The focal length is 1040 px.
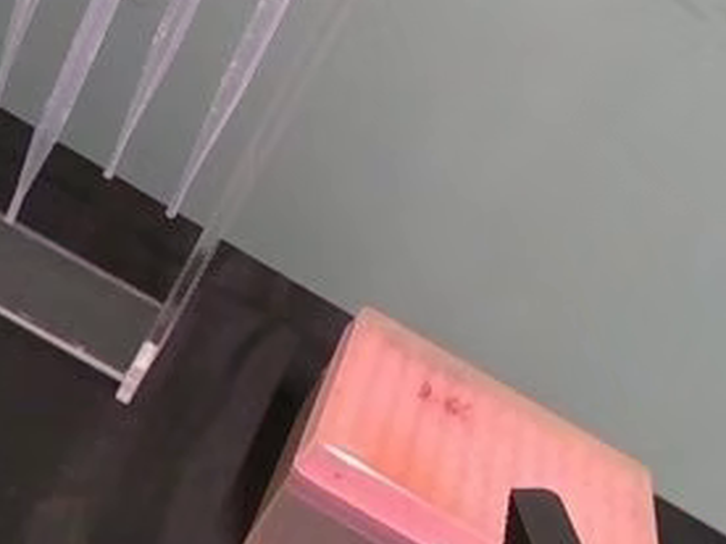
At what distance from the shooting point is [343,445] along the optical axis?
1.012 ft

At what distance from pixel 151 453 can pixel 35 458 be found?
0.040m

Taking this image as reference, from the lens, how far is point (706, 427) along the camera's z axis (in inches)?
32.13

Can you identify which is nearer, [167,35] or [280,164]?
[167,35]

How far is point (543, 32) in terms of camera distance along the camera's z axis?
69.3 centimetres

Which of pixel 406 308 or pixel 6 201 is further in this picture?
pixel 406 308

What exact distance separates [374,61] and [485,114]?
0.275 ft

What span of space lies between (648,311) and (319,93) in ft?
0.927

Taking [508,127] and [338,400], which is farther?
[508,127]

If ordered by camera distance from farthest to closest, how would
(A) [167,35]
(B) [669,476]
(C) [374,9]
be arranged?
(B) [669,476] → (C) [374,9] → (A) [167,35]

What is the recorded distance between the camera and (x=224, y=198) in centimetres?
32.3

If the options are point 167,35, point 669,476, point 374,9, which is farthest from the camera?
point 669,476

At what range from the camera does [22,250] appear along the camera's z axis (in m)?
0.371

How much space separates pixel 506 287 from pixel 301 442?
495mm

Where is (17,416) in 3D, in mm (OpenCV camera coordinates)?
(-108, 46, 318)

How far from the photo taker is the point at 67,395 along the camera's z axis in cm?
33.5

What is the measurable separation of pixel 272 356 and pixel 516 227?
390 mm

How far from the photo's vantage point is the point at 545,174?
740 millimetres

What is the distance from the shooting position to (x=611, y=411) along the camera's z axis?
0.823 m

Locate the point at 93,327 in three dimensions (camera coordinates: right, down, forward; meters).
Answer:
(-0.096, 0.020, 0.363)

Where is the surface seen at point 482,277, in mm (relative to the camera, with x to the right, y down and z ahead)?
(86, 3, 786)

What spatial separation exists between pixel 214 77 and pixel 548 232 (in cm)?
26.3

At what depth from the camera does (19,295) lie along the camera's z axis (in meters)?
0.355
